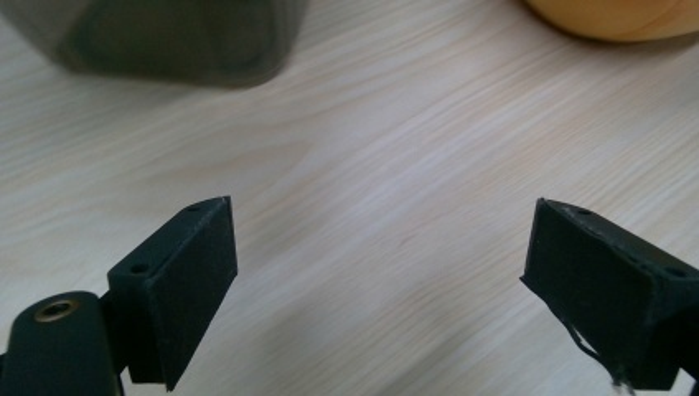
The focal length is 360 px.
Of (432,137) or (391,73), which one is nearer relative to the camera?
(432,137)

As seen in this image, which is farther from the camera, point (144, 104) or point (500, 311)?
point (144, 104)

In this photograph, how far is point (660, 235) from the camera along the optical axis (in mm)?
137

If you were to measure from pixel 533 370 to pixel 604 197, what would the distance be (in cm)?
7.8

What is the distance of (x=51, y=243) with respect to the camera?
134 millimetres

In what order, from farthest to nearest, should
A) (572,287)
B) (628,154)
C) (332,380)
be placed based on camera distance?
1. (628,154)
2. (332,380)
3. (572,287)

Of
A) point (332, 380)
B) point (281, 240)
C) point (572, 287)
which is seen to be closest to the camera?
point (572, 287)

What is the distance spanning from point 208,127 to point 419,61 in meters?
0.110

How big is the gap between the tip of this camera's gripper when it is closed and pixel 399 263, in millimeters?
26

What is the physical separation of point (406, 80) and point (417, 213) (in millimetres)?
75

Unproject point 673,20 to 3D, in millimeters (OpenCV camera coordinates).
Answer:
(156, -86, 172)

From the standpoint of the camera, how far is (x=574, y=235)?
0.076 m

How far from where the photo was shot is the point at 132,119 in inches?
6.48

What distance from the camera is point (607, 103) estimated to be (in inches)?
6.73

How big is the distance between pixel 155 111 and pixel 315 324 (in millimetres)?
124

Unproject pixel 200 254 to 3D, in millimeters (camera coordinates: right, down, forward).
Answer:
(-32, 12, 76)

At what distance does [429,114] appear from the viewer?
167 mm

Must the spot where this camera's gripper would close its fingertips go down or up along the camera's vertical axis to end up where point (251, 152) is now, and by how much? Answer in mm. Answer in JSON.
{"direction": "up", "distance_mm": 27}

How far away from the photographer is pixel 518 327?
0.120m

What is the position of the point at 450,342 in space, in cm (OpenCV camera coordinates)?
(3.3, 4.8, 11.8)

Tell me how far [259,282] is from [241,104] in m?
0.087

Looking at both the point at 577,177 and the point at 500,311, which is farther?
the point at 577,177

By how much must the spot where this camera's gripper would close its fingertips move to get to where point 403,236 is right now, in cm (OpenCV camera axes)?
(1.1, 0.7, 2.3)

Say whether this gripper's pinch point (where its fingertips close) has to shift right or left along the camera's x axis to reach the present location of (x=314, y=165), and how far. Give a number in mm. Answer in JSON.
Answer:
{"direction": "left", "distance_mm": 25}

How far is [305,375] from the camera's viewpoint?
11.3 cm

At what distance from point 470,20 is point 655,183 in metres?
0.124

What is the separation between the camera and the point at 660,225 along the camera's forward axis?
5.47 inches
